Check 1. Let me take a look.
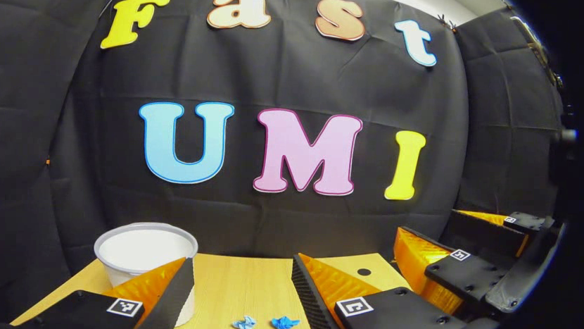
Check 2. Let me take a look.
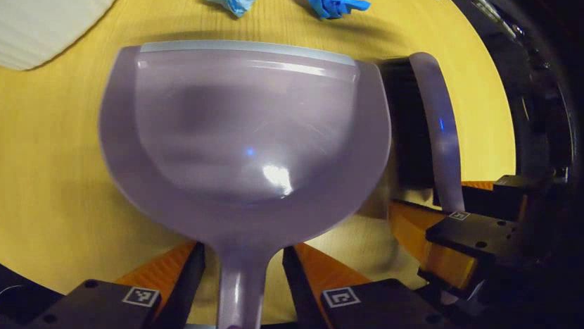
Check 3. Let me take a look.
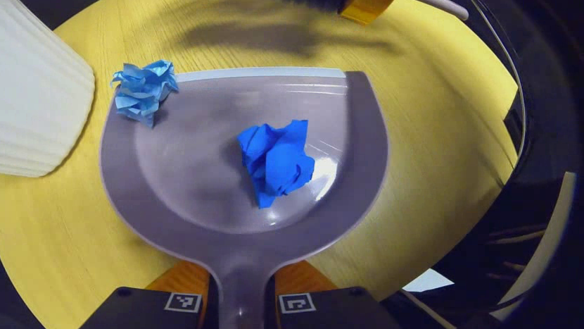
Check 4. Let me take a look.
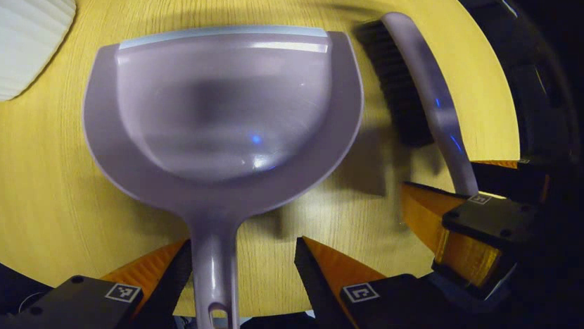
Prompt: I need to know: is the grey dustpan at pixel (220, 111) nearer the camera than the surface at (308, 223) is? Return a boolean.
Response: true

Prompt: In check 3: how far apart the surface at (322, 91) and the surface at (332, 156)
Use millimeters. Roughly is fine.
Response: 52 mm

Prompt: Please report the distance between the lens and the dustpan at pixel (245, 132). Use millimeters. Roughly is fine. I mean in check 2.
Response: 153 mm

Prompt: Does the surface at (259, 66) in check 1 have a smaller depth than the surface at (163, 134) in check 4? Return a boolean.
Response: false

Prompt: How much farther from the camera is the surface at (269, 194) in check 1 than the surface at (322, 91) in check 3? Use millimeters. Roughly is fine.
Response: 448 mm

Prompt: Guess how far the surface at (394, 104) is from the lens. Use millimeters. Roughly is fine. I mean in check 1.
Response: 606 mm

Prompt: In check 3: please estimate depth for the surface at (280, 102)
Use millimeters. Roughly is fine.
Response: 145 mm

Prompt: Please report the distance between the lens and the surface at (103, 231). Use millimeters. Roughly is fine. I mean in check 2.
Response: 119 mm

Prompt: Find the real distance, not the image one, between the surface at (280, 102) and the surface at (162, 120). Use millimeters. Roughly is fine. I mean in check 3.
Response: 82 mm

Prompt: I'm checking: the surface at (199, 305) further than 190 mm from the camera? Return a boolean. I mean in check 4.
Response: false

